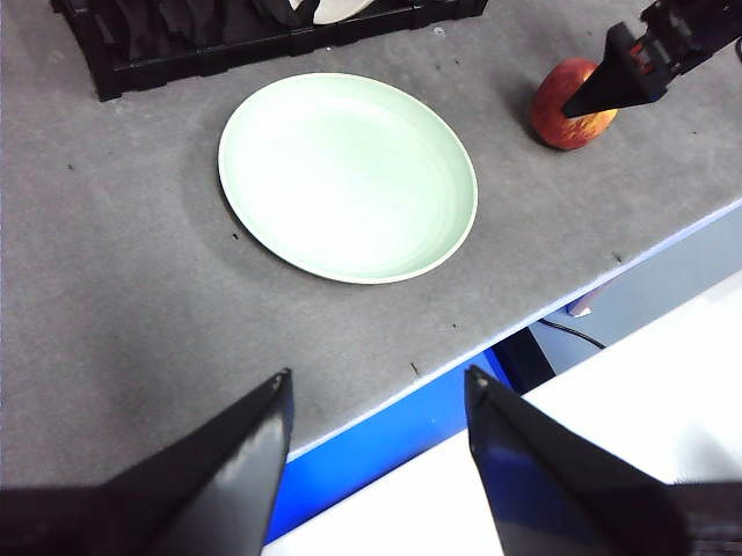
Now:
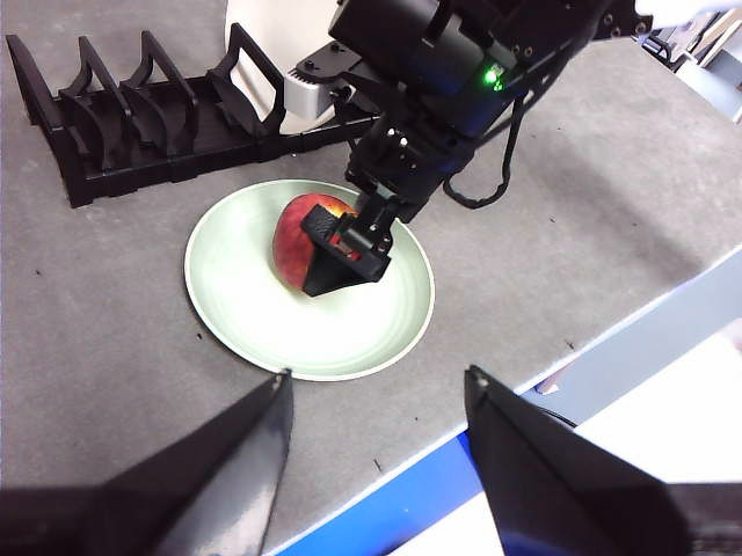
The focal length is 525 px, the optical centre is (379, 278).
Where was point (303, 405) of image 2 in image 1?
[340, 309]
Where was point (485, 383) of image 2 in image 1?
on the gripper
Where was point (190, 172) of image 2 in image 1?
[220, 65]
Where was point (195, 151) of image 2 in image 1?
[225, 41]
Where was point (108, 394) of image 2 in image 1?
[147, 289]
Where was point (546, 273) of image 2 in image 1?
[596, 183]
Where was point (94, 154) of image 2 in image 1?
[120, 44]
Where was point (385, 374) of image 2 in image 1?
[423, 281]
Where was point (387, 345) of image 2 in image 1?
[427, 251]
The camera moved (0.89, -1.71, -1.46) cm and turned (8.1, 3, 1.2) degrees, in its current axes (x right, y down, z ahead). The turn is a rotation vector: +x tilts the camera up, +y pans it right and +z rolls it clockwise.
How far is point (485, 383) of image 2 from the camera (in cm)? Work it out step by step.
In image 1: it moves with the camera, so can't triangulate
Estimated depth ≈ 11.8 cm
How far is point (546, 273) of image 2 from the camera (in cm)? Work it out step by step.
In image 1: (596, 183)
Lens distortion: small
Corrected for the turn = (596, 183) rotated by (-8.1, -3, -1.2) degrees = (560, 255)
Parallax in y = 255 - 273 = -18 px
Pixels from centre = 255 - 278 = -23 px
Depth = (focal length * move down - pixels from centre * move ahead) / parallax = (525 * (-1.71) - (-23) * (-1.46)) / (-18) = (-897.75 - 33.58) / (-18) = -931.33 / (-18) = 51.7 cm
